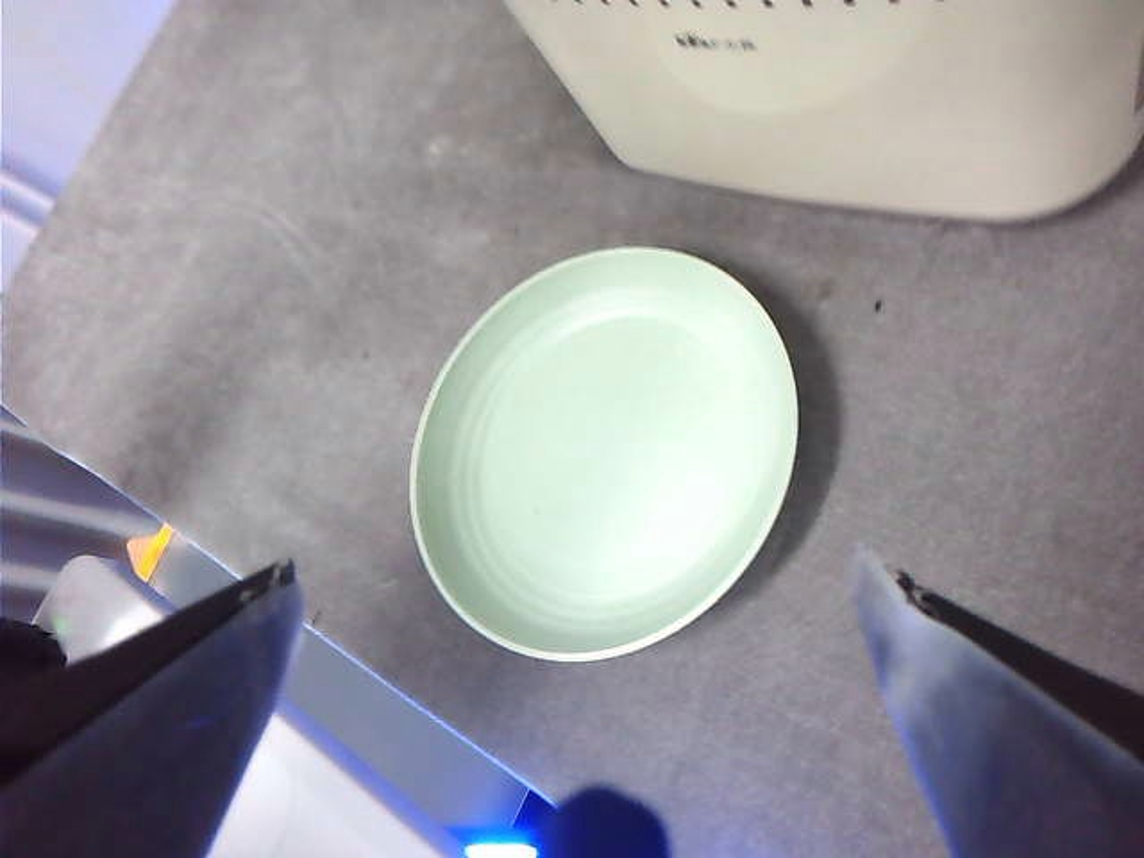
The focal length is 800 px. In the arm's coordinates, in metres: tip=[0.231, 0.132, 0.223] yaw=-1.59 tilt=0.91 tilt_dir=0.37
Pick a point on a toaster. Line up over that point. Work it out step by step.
Toaster: pixel (841, 92)
Where the gripper would land: (828, 716)
Error right in the image ≈ 0.047 m
Error up in the image ≈ 0.195 m
Image right, in the arm's axes = (cos(yaw), sin(yaw)) = (cos(-1.59), sin(-1.59)) = (-0.019, -1.000)
Image up, in the arm's axes = (-sin(yaw), cos(yaw)) = (1.000, -0.019)
Move = error right * image right + error up * image up = 0.047 * (-0.019, -1.000) + 0.195 * (1.000, -0.019) = (0.194, -0.051) m
New position = tip + move = (0.231, 0.132) + (0.194, -0.051) = (0.425, 0.081) m
Distance to move = sqrt(0.194^2 + (-0.051)^2) = 0.201 m
Lined up before moving (within 0.02 m)? 0.201 >= 0.02, so no
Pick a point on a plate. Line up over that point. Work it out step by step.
Plate: pixel (606, 453)
Where the gripper would land: (828, 716)
Error right in the image ≈ -0.087 m
Error up in the image ≈ 0.121 m
Image right, in the arm's axes = (cos(yaw), sin(yaw)) = (cos(-1.59), sin(-1.59)) = (-0.019, -1.000)
Image up, in the arm's axes = (-sin(yaw), cos(yaw)) = (1.000, -0.019)
Move = error right * image right + error up * image up = -0.087 * (-0.019, -1.000) + 0.121 * (1.000, -0.019) = (0.123, 0.085) m
New position = tip + move = (0.231, 0.132) + (0.123, 0.085) = (0.354, 0.217) m
Distance to move = sqrt(0.123^2 + 0.085^2) = 0.150 m
Lined up before moving (within 0.02 m)? 0.150 >= 0.02, so no
